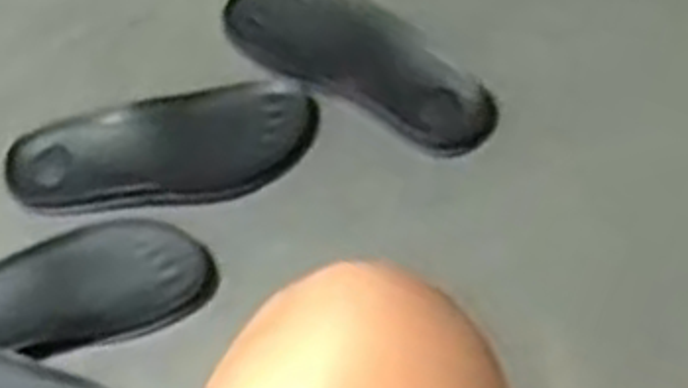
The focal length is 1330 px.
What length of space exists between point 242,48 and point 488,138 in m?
0.205

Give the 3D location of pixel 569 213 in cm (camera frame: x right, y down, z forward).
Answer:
(15.9, 1.4, 93.3)

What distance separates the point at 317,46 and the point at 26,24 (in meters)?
0.245

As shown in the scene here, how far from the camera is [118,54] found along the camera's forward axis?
1.049 meters

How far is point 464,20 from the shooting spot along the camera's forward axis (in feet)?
3.418

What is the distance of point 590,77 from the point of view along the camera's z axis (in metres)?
0.994

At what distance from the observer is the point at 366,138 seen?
990 millimetres

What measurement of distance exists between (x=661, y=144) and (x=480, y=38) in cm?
17.1

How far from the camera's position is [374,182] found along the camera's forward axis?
0.976 meters

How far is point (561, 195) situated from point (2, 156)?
0.422 meters

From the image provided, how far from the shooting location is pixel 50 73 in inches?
41.49

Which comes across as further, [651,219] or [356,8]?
[356,8]

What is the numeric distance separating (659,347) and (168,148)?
39.4 centimetres

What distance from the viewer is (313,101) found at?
39.66 inches

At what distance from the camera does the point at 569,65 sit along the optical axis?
1004 millimetres

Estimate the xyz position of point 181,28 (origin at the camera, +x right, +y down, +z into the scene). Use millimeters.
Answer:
(-127, -130, 1048)

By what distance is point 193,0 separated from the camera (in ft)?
3.475

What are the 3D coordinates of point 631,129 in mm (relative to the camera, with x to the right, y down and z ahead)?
(209, -47, 959)

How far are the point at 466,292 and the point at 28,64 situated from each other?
1.312 feet
